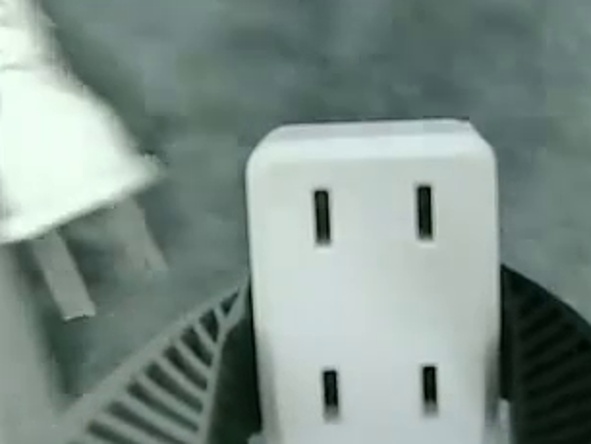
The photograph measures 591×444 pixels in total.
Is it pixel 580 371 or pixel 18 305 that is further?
pixel 18 305

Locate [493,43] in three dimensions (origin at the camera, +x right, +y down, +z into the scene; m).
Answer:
(0.033, -0.030, 0.141)

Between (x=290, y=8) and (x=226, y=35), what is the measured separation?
0.01 meters

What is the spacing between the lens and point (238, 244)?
0.14 metres

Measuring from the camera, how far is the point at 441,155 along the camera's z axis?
98 mm

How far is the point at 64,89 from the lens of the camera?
12.9cm

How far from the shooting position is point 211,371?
0.336ft

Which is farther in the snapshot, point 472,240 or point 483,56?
point 483,56

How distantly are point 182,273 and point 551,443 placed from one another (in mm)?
73

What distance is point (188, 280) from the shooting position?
0.15 meters

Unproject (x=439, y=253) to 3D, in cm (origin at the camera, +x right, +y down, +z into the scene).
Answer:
(1.7, 0.4, 10.1)

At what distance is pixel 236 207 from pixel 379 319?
1.82 inches

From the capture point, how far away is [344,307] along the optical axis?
4.12 inches

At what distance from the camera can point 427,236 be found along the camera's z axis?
10.2 cm

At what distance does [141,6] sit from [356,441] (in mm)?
74

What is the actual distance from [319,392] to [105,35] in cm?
6.7

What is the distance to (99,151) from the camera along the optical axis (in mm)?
129

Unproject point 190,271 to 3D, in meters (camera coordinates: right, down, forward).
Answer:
(-0.017, 0.008, 0.146)

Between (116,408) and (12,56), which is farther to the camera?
(12,56)

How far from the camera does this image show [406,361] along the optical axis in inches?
4.18
